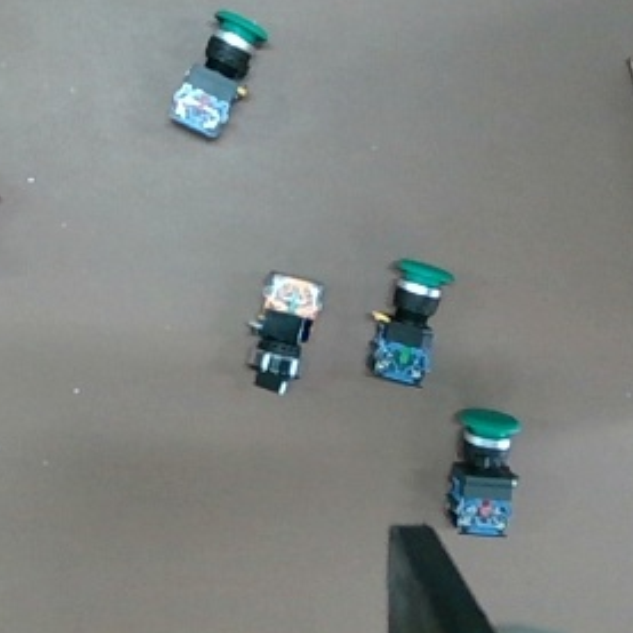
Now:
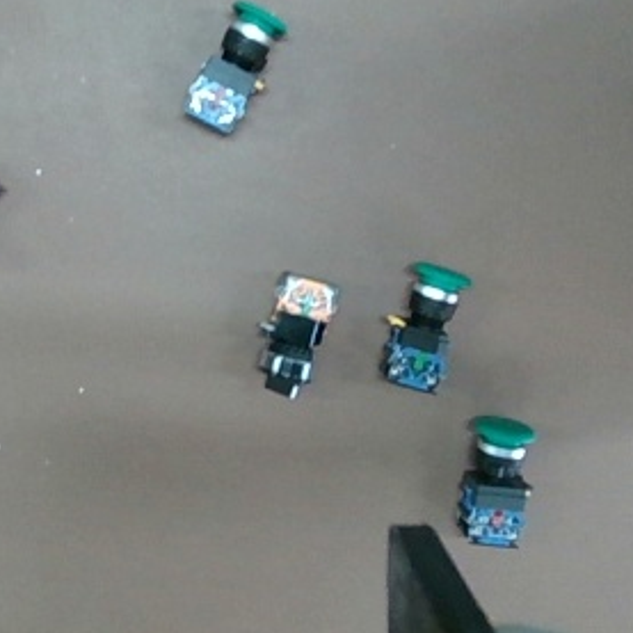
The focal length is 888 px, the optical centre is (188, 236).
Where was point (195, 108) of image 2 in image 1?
[180, 114]
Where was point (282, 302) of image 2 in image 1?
[269, 301]
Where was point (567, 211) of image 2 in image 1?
[546, 206]
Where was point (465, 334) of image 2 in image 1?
[449, 329]
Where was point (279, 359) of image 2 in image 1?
[268, 356]
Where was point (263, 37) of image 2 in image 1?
[245, 45]
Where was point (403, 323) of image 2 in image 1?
[388, 318]
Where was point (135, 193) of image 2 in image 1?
[125, 198]
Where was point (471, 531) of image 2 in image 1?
[460, 521]
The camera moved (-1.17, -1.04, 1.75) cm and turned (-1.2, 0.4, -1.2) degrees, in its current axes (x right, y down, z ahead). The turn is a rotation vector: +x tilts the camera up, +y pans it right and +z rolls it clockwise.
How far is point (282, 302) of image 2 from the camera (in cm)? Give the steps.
Same point in image 1: (269, 301)
Lens distortion: small
With the camera's turn undone = (269, 301) rotated by (1.2, -0.4, 1.2) degrees = (261, 284)
Parallax in x = 261 − 282 = -21 px
Pixels from centre = 261 − 188 = 73 px
Depth = (focal length × move right − pixels from centre × move ahead) / parallax = (888 × (-1.17) − 73 × 1.75) / (-21) = (-1038.96 − 127.75) / (-21) = -1166.71 / (-21) = 55.6 cm
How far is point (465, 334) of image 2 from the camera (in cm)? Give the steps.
Same point in image 1: (449, 329)
Lens distortion: small
With the camera's turn undone = (449, 329) rotated by (1.2, -0.4, 1.2) degrees = (440, 315)
Parallax in x = 440 − 465 = -25 px
Pixels from centre = 440 − 188 = 252 px
Depth = (focal length × move right − pixels from centre × move ahead) / parallax = (888 × (-1.17) − 252 × 1.75) / (-25) = (-1038.96 − 441) / (-25) = -1479.96 / (-25) = 59.2 cm
